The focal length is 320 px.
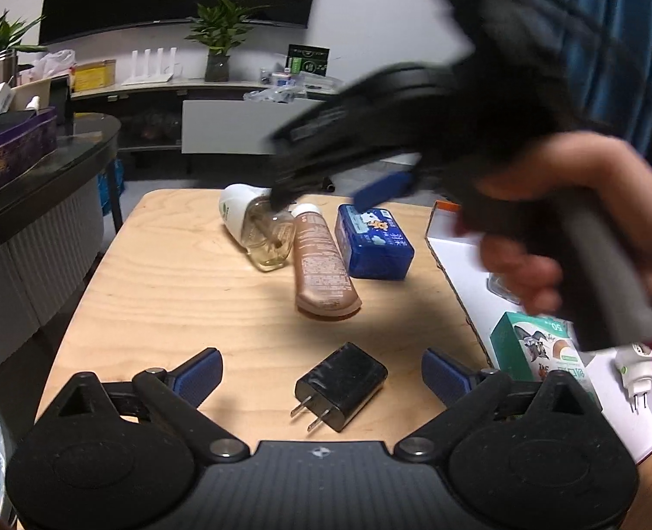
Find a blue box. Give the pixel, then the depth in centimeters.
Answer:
(373,242), 27.0 centimeters

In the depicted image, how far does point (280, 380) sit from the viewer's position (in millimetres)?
186

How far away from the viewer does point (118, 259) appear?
0.242 meters

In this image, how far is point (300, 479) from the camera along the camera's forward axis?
0.048 meters

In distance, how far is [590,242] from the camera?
3.59 inches

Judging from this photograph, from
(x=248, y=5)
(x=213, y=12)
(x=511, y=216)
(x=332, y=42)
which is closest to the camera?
(x=511, y=216)

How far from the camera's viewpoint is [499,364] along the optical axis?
215mm

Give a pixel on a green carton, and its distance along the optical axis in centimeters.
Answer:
(541, 350), 19.4 centimeters

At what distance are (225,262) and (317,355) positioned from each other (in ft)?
0.385

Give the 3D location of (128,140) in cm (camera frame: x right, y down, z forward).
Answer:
(-79.7, -51.2, 105.6)

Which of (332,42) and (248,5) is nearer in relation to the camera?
(248,5)

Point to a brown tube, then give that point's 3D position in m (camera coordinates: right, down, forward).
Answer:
(322, 268), at (-0.002, 0.002, 0.254)

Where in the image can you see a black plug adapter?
(341, 387)

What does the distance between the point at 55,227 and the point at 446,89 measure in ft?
1.470

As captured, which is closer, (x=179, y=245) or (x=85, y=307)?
(x=85, y=307)

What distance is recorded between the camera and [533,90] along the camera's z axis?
0.083 m

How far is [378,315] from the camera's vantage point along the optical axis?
247 mm

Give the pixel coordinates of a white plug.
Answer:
[634, 365]

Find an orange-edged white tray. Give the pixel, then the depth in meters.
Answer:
[454, 246], 0.355 meters

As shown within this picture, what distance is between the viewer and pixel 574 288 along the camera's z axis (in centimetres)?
10.2

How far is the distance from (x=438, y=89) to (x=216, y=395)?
0.187 meters

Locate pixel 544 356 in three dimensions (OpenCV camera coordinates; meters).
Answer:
(0.161, 0.065, 0.189)

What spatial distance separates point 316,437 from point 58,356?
7.18 inches
